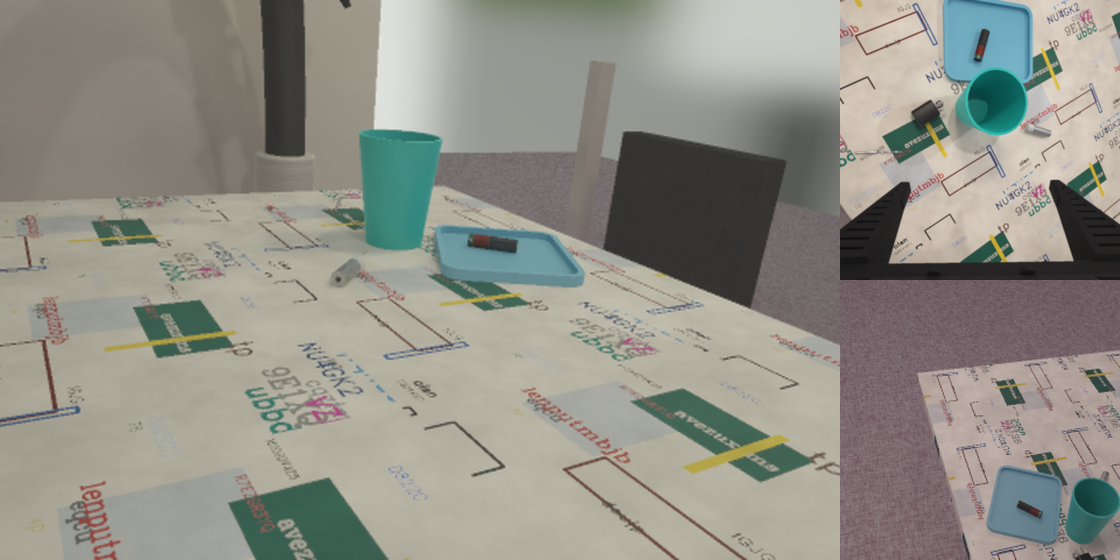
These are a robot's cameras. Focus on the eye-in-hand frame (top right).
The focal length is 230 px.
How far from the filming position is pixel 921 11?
350 millimetres

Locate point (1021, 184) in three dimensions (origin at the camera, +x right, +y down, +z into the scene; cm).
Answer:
(7.7, 8.3, 42.5)

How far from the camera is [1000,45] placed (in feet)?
1.284

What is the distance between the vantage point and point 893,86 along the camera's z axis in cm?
34.3

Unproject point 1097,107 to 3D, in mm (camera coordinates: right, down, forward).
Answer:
(243, -67, 472)

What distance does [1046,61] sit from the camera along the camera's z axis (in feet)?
1.399

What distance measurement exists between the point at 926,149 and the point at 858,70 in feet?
0.496

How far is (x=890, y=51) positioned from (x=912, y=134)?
0.422 feet

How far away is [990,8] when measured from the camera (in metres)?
0.382

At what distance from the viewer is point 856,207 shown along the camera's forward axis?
33.7 cm

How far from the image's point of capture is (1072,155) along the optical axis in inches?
18.05

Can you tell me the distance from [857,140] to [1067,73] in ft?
1.279

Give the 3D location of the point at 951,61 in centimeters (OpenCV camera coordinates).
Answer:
(-4.6, -12.7, 36.6)

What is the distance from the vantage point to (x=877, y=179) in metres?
0.344

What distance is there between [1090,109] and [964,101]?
31.2 centimetres

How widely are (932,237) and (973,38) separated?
0.338 metres

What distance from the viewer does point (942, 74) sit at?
36.6 centimetres
